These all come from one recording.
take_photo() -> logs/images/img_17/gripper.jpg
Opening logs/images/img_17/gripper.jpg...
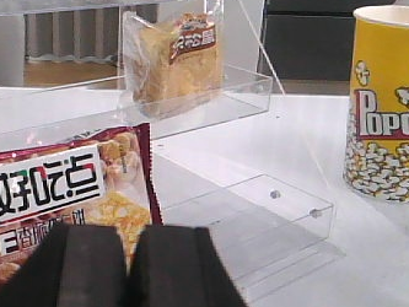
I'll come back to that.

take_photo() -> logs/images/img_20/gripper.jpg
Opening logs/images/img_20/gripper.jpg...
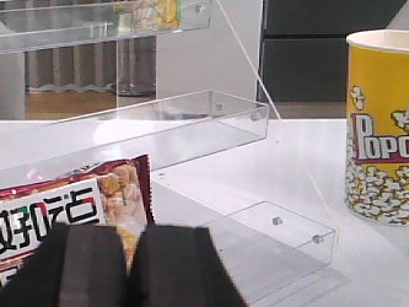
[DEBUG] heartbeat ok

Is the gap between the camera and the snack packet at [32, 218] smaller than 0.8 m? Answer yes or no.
yes

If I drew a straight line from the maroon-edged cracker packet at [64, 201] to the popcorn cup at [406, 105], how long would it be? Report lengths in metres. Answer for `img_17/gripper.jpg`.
~0.351 m

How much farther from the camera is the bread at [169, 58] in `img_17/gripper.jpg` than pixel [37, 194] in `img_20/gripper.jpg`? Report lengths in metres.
0.117 m

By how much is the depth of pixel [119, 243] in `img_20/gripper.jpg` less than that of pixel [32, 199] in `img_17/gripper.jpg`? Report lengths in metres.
0.244 m

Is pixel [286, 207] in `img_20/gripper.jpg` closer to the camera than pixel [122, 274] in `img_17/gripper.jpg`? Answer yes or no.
no

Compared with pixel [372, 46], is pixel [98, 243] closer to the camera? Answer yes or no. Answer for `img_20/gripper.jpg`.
yes

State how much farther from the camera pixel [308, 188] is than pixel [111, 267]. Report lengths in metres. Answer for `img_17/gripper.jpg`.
~0.542 m

